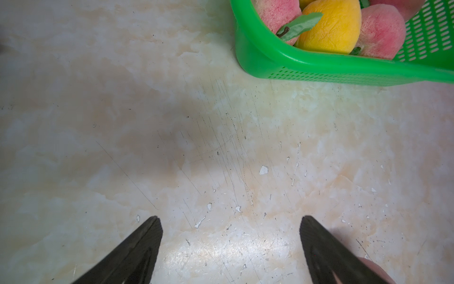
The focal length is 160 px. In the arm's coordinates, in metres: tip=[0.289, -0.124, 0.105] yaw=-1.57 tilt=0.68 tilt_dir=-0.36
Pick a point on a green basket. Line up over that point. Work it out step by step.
Green basket: pixel (275, 60)
Spot straight below the gripper: (206, 196)
Error right in the image ≈ 0.036 m
Error up in the image ≈ 0.107 m
Image right, in the arm's axes = (cos(yaw), sin(yaw)) = (cos(-1.57), sin(-1.57)) = (0.001, -1.000)
Image up, in the arm's axes = (-sin(yaw), cos(yaw)) = (1.000, 0.001)
Move = error right × image right + error up × image up = 0.036 × (0.001, -1.000) + 0.107 × (1.000, 0.001) = (0.107, -0.036) m
Goal = tip + move = (0.289, -0.124) + (0.107, -0.036) = (0.396, -0.160) m
Length of the move = √(0.107² + (-0.036)²) = 0.113 m
Lined up before moving (within 0.02 m)? 0.113 ≥ 0.02, so no
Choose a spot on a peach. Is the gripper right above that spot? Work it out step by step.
Peach: pixel (382, 36)
Spot straight below the gripper: (206, 196)
Error right in the image ≈ 0.203 m
Error up in the image ≈ 0.180 m
Image right, in the arm's axes = (cos(yaw), sin(yaw)) = (cos(-1.57), sin(-1.57)) = (0.001, -1.000)
Image up, in the arm's axes = (-sin(yaw), cos(yaw)) = (1.000, 0.001)
Move = error right × image right + error up × image up = 0.203 × (0.001, -1.000) + 0.180 × (1.000, 0.001) = (0.180, -0.203) m
Goal = tip + move = (0.289, -0.124) + (0.180, -0.203) = (0.469, -0.327) m
Length of the move = √(0.180² + (-0.203)²) = 0.271 m
Lined up (within 0.02 m)? 0.271 ≥ 0.02, so no
